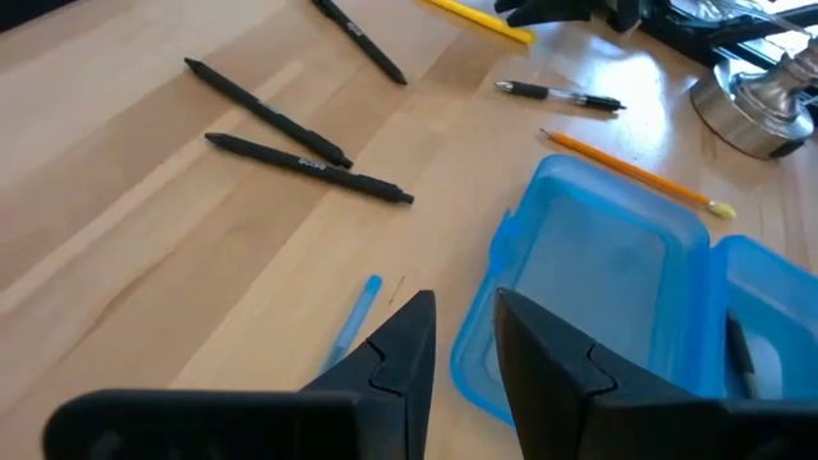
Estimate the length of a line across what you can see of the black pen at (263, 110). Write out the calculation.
True size: about 14.6 cm
Opposite edges: (185, 62), (351, 165)
Size in pixels = sqrt((351 - 185)^2 + (165 - 62)^2) = 195 px
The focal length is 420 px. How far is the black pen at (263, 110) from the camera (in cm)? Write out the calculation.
Distance from the camera = focal length * true size / size in pixels = 420 * 14.6 / 195 = 31.4 cm
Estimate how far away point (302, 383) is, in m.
0.217
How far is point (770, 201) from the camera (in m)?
0.427
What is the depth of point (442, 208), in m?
0.303
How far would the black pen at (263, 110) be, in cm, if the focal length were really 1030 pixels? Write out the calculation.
Distance from the camera = focal length * true size / size in pixels = 1030 * 14.6 / 195 = 77.1 cm
